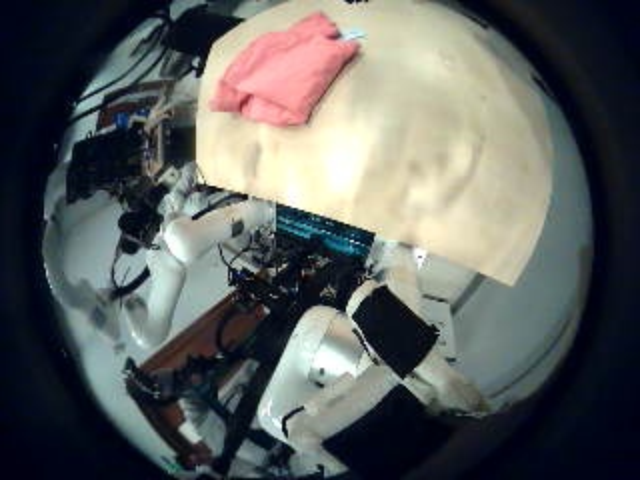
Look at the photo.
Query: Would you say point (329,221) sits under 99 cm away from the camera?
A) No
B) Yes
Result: B)
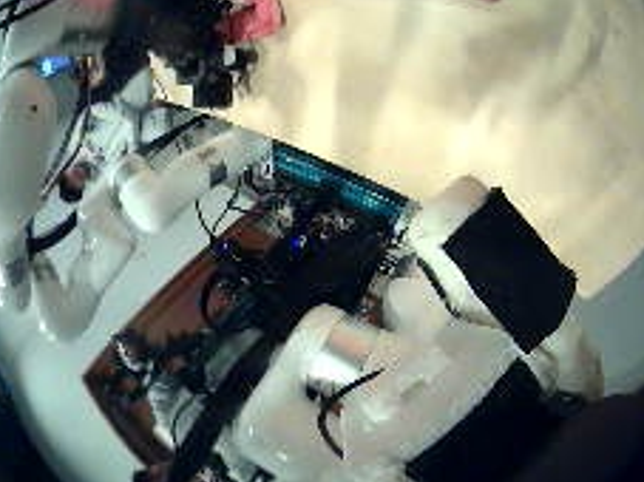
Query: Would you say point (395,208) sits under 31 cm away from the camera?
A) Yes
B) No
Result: B)
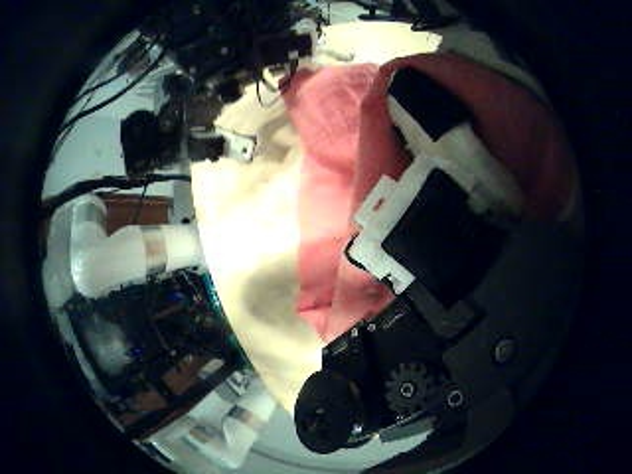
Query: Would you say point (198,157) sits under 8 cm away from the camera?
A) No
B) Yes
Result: A)
